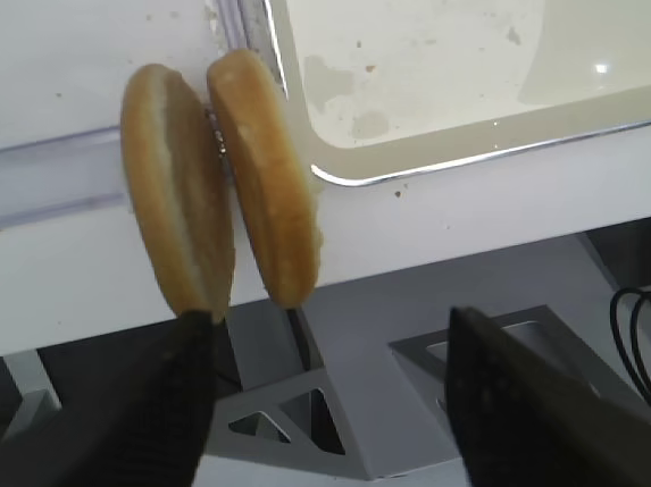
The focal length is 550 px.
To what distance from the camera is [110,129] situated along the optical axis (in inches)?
9.50

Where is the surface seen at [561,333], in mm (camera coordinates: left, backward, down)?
(-200, -477, 76)

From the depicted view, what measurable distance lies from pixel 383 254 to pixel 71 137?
0.155 metres

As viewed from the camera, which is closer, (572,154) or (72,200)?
(72,200)

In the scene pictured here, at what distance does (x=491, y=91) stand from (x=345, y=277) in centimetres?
11.5

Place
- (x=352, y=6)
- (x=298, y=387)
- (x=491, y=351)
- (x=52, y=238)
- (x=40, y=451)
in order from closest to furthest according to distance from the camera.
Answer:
(x=40, y=451) < (x=491, y=351) < (x=352, y=6) < (x=52, y=238) < (x=298, y=387)

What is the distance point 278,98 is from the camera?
0.166 m

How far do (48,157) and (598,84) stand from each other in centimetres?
25.2

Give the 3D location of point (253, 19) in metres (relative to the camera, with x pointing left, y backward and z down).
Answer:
(0.030, -0.232, -0.094)

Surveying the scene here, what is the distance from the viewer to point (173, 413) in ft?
0.313

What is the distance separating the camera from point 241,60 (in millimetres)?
179

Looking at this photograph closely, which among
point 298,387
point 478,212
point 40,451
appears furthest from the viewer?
point 298,387

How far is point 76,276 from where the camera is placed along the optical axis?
0.877ft

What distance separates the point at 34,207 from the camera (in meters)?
0.250

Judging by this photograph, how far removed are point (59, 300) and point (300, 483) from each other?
204mm

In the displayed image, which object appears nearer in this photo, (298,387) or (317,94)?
(317,94)

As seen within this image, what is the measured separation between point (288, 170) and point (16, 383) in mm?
1136

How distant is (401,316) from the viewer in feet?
1.838

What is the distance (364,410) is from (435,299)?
14.3 centimetres

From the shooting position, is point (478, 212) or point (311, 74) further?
point (478, 212)

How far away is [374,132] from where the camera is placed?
256 mm

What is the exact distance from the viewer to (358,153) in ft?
0.832

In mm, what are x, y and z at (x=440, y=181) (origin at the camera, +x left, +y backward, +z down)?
(-57, -273, -31)
